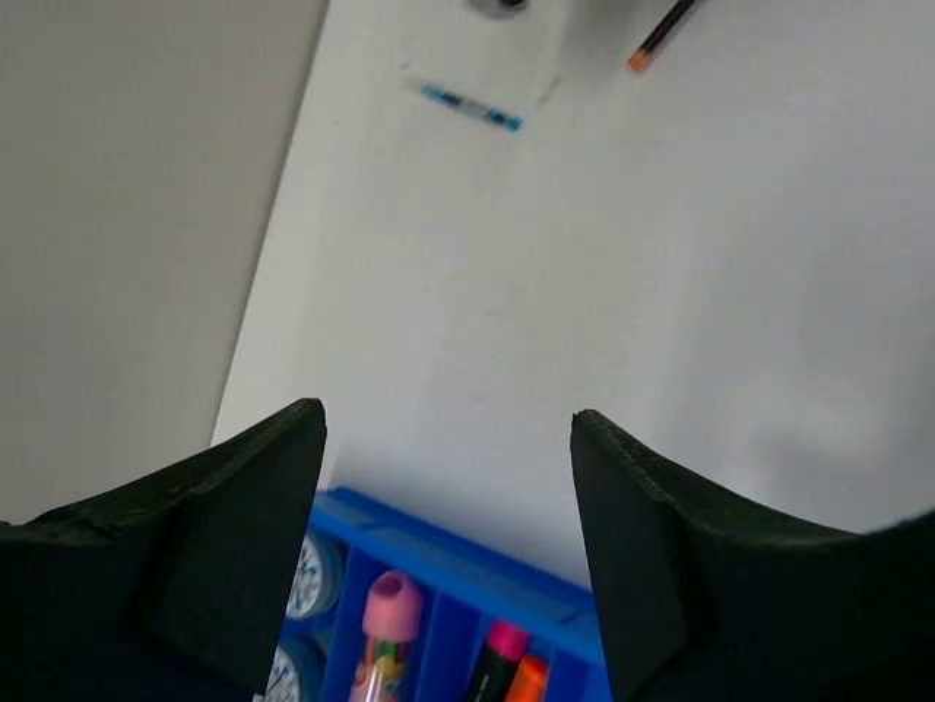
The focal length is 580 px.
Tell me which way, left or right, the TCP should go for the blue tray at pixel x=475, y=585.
Right
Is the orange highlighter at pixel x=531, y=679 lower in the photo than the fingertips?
Yes
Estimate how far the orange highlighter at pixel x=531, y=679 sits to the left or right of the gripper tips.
Right 4.6 cm
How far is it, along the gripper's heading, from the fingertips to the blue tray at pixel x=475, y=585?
2.4 cm
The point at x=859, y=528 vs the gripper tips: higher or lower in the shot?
Lower
